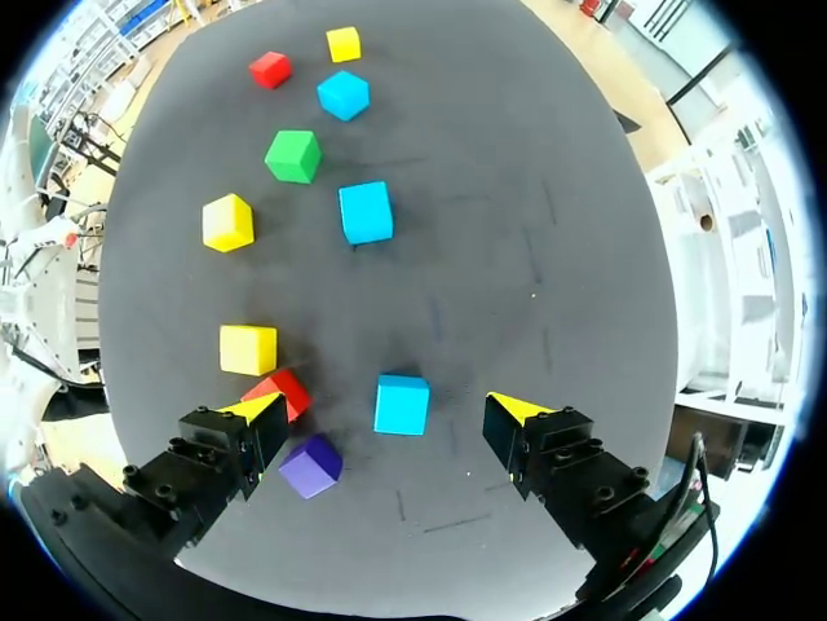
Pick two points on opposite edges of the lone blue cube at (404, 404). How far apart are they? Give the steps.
Physical size ≈ 3.0 cm
Opposite edges: (376, 402), (428, 407)
Size in the image = √((428 − 376)² + (407 − 402)²) = 52 px
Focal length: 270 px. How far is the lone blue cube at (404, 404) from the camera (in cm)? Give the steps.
Depth = focal length × physical size / size in the image = 270 × 3.0 / 52 = 15.6 cm
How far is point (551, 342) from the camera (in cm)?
18.3
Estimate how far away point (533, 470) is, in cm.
6.2
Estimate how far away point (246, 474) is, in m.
0.064
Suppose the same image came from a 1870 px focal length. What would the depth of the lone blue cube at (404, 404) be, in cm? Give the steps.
Depth = focal length × physical size / size in the image = 1870 × 3.0 / 52 = 107.9 cm
